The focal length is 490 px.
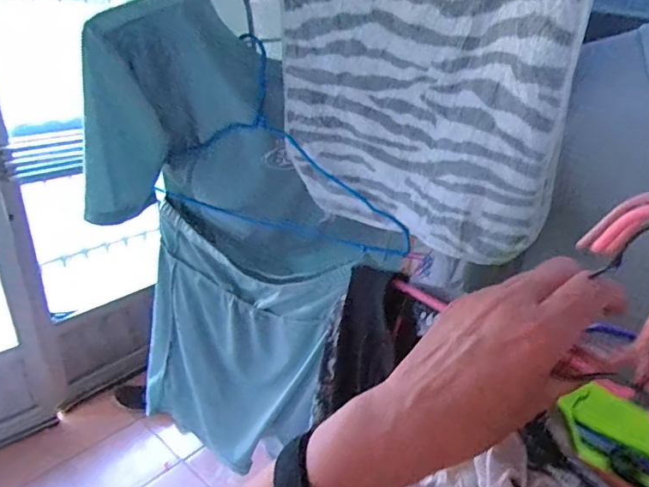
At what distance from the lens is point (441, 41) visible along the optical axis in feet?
1.389

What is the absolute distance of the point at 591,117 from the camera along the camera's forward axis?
0.363 meters

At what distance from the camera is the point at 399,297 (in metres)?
0.348

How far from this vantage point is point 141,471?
191.6 centimetres

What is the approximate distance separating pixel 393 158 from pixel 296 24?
175mm

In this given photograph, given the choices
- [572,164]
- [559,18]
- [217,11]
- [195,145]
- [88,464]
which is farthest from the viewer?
[88,464]

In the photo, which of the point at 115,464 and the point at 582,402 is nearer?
the point at 582,402

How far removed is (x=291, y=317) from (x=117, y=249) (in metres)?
1.786

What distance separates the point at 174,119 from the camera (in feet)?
1.914

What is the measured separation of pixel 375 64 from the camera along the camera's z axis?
0.479 metres

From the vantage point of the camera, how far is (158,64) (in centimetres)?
52.9

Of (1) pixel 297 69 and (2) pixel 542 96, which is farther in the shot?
(1) pixel 297 69

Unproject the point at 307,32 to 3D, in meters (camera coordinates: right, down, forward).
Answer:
(-0.017, -0.221, 0.520)

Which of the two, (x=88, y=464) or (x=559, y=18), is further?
(x=88, y=464)

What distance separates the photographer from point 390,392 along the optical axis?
0.894ft

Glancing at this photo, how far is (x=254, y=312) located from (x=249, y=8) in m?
0.370

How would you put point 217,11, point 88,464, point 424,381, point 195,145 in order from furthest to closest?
point 88,464 → point 195,145 → point 217,11 → point 424,381

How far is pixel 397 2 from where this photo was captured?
1.453 feet

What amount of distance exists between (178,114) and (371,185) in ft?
0.781

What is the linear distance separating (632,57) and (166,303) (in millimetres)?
637

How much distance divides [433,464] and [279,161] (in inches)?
17.10

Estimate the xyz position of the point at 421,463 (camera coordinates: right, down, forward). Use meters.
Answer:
(0.051, 0.115, 0.256)

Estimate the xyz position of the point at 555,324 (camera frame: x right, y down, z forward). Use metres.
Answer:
(0.115, 0.040, 0.237)
